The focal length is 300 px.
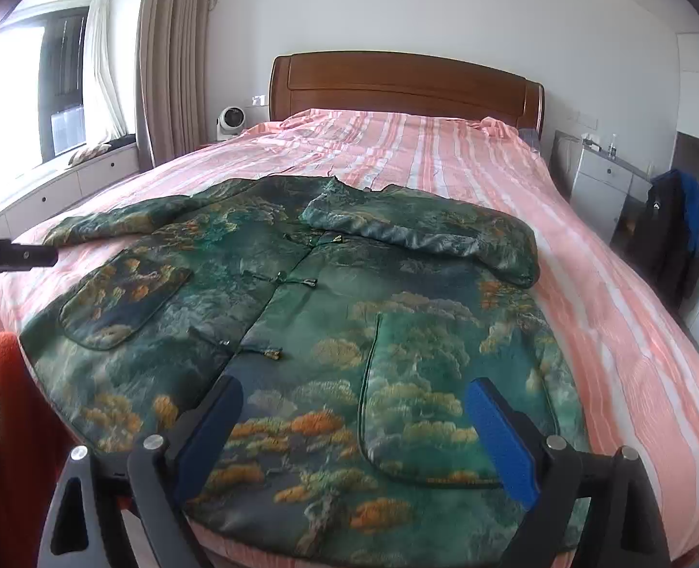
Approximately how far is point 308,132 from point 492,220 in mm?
1387

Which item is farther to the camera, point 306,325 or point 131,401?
point 306,325

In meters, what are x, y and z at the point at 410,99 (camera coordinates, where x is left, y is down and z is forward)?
(-0.405, -1.239, 1.684)

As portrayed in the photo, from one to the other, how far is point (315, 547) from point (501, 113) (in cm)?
221.3

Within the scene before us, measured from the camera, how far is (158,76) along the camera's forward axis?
156.4 centimetres

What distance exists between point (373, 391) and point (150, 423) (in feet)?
0.513

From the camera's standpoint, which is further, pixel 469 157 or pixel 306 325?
pixel 469 157

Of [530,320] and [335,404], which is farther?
[530,320]

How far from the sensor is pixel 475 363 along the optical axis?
0.700ft

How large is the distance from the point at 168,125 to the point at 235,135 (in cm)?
60.2

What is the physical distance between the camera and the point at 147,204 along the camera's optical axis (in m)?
0.473

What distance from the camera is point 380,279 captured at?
302 millimetres

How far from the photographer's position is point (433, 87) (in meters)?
1.605

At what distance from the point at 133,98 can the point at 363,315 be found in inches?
108.56

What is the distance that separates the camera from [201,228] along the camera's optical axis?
0.398 meters

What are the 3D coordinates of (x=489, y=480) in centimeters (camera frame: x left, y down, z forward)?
(-8.5, 11.8, 13.6)

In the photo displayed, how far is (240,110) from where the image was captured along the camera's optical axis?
2046 mm

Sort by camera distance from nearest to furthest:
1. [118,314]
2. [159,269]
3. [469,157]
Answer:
[118,314] < [159,269] < [469,157]

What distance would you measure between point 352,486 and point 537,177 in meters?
1.597

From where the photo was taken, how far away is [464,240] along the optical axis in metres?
0.338

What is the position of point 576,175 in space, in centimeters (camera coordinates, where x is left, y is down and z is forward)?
(-143.1, -71.0, 137.9)

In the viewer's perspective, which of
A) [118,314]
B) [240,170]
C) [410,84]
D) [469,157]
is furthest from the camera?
[410,84]

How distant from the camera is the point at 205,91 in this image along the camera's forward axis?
2.104 metres
